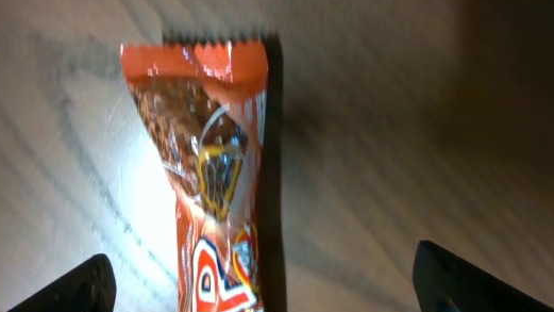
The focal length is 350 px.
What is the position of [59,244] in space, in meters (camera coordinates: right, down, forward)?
(-0.105, 0.043, 0.159)

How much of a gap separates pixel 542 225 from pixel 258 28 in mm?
133

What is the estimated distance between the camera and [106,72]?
13.7 centimetres

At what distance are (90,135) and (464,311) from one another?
0.475ft

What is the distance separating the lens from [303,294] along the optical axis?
155mm

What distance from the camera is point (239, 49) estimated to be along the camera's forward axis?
11.7cm

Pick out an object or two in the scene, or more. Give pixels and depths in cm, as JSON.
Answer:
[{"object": "snack bar", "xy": [211, 207], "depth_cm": 12.3}]

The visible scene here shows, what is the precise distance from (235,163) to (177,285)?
7.8 centimetres

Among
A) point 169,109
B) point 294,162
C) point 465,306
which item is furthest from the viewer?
point 294,162

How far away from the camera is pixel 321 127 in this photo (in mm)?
136

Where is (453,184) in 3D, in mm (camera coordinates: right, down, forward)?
(68, 11, 138)

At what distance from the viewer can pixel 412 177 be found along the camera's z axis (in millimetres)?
139

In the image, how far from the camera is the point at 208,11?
12.8cm

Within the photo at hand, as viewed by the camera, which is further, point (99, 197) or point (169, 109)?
point (99, 197)

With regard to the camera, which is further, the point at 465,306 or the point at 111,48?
the point at 111,48

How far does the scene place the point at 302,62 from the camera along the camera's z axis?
0.131 meters

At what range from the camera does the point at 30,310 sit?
0.064m

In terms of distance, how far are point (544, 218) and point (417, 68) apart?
0.253 feet
